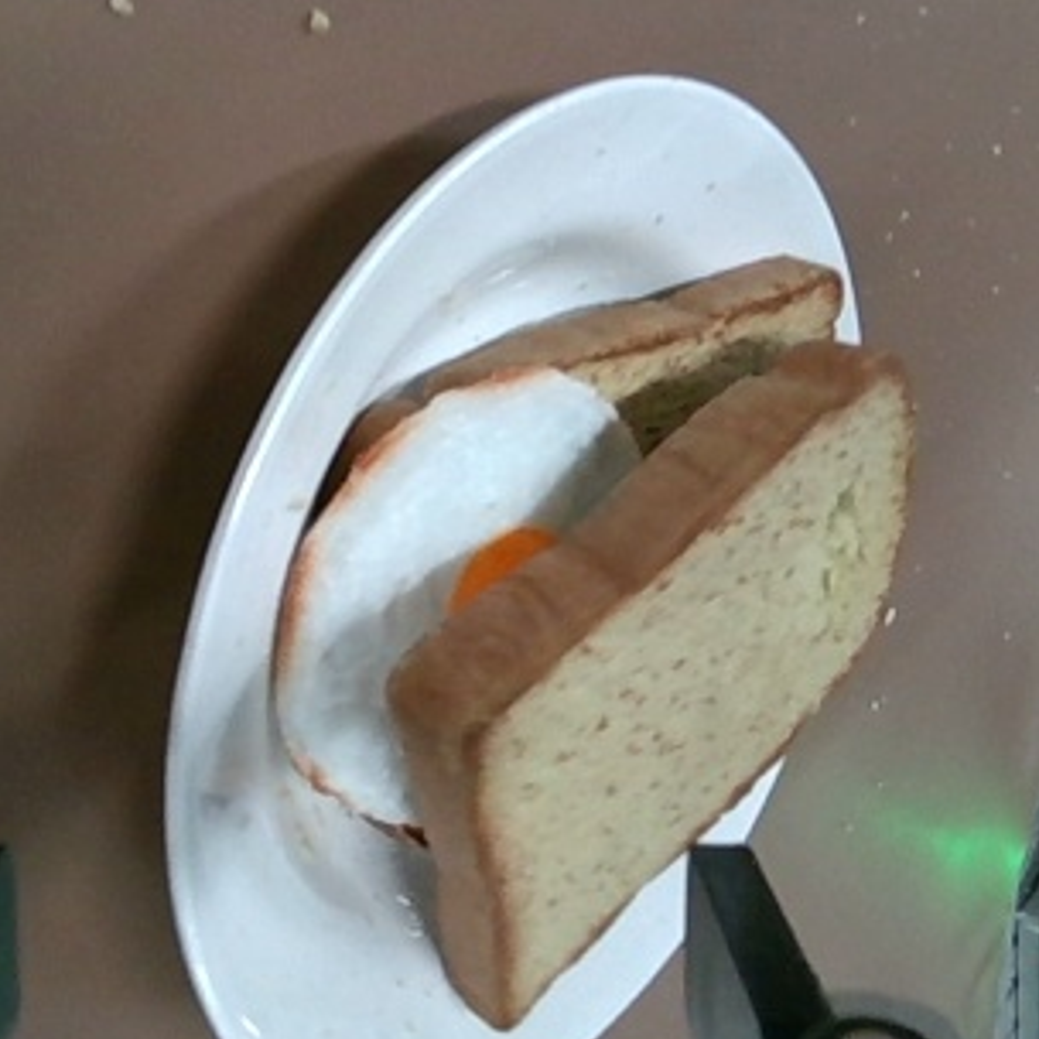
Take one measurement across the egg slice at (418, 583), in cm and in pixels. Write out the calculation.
True size ≈ 8.7 cm
Edge pixels: (302, 773), (551, 369)
Size in the image = √((551 - 302)² + (773 - 369)²) = 475 px
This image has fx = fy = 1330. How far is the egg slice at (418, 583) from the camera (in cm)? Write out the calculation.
Distance from the camera = focal length × true size / size in the image = 1330 × 8.7 / 475 = 24.4 cm
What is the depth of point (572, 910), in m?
0.26
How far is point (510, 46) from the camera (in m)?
0.27
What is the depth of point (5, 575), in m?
0.21
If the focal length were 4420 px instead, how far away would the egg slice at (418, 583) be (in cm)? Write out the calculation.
Distance from the camera = focal length × true size / size in the image = 4420 × 8.7 / 475 = 81.0 cm
